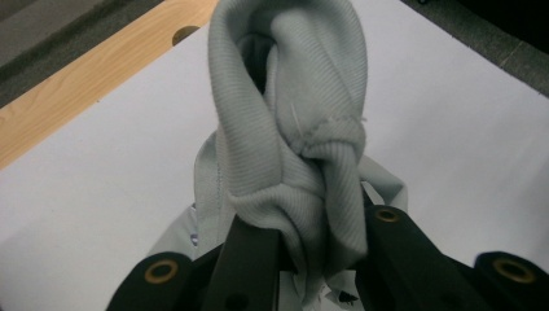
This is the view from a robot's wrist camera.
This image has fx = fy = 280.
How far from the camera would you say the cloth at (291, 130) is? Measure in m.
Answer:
0.072
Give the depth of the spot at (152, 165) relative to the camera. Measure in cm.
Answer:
32.0
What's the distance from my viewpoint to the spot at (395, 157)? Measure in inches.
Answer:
12.6
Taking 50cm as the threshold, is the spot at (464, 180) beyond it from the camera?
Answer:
No.
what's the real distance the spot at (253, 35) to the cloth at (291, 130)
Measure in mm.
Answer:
28
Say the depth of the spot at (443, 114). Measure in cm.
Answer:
33.9
